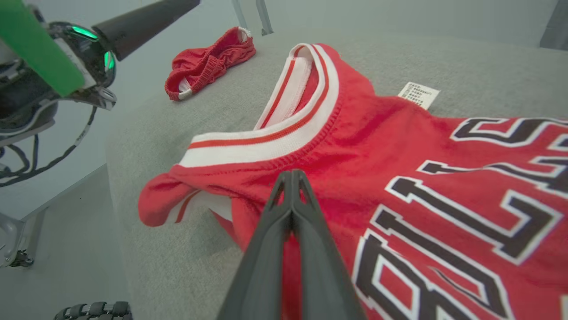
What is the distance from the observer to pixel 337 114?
0.14 m

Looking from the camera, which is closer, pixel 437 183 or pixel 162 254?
pixel 437 183

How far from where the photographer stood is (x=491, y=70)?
0.20 m

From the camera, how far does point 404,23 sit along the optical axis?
0.59 meters

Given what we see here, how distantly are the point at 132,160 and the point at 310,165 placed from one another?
0.863 ft

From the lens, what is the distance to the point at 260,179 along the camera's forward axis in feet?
0.42

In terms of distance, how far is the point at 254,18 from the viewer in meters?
1.03

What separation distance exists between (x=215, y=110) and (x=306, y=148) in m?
0.20

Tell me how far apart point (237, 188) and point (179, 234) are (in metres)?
0.09

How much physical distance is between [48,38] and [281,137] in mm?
146

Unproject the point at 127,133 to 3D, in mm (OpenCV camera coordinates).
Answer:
(-254, -41, 349)

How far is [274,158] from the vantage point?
130 mm

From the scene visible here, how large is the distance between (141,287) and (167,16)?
0.686 ft

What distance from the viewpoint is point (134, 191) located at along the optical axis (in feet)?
0.79

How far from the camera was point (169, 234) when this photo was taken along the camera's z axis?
7.14 inches

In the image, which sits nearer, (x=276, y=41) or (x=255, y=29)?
(x=276, y=41)

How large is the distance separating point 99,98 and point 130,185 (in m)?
0.12

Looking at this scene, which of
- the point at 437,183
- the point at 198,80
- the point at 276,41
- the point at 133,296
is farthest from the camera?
the point at 276,41

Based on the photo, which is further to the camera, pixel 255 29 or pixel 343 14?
pixel 255 29

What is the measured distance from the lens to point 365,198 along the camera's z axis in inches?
4.63

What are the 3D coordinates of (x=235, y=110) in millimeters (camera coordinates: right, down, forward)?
(-60, -60, 275)

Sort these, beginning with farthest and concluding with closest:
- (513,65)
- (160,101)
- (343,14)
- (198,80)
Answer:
(343,14), (160,101), (198,80), (513,65)

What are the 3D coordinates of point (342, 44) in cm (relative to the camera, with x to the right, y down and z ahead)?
(9.3, -18.1, 34.4)
